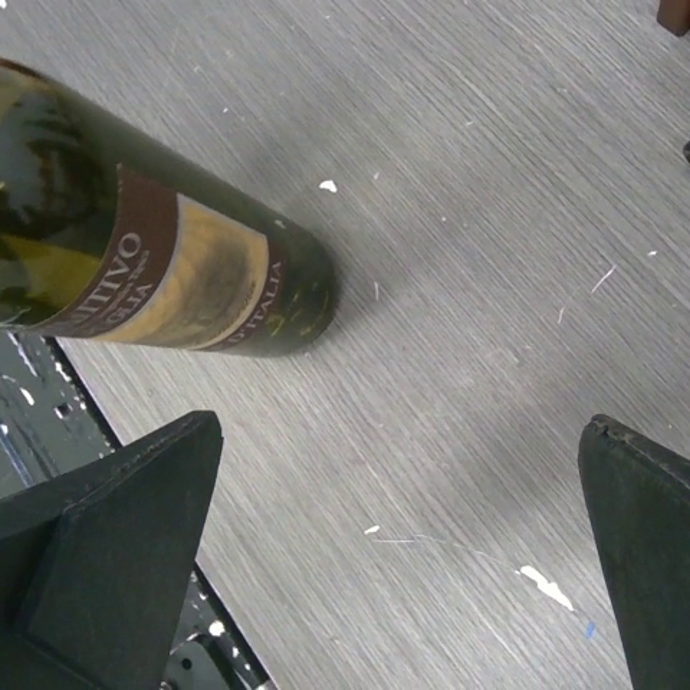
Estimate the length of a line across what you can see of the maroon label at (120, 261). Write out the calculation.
True size ≈ 5.2 cm
Opposite edges: (80, 337), (161, 186)
Size in pixels = √((161 - 80)² + (337 - 186)²) = 171 px
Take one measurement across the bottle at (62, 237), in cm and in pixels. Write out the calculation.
True size ≈ 6.7 cm
Opposite edges: (50, 335), (81, 96)
Size in pixels = √((81 - 50)² + (335 - 96)²) = 241 px
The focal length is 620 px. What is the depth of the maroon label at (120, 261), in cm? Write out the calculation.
Depth = focal length × true size / size in pixels = 620 × 5.2 / 171 = 18.9 cm
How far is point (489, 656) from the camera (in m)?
0.300
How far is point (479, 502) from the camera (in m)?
0.307
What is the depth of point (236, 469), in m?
0.343
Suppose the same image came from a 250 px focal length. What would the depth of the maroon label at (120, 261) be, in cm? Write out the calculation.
Depth = focal length × true size / size in pixels = 250 × 5.2 / 171 = 7.6 cm
